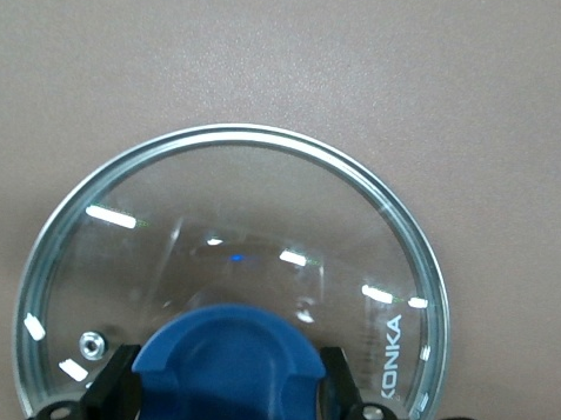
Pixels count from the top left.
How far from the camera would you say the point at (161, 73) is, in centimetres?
From where the picture was taken, the point at (161, 73) is about 17.5 cm away.
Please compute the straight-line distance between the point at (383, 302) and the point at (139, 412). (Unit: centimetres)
Straight-line distance, the point at (383, 302) to the point at (139, 412): 10.2 cm.
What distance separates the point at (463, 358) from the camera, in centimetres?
From the lens, the point at (463, 358) is about 19.6 cm away.
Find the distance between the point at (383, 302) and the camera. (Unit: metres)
The estimated depth of the point at (383, 302) from the camera is 0.190 m.
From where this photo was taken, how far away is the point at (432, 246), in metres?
The point at (432, 246) appears at a camera distance of 0.190 m.
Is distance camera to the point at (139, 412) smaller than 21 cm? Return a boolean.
true
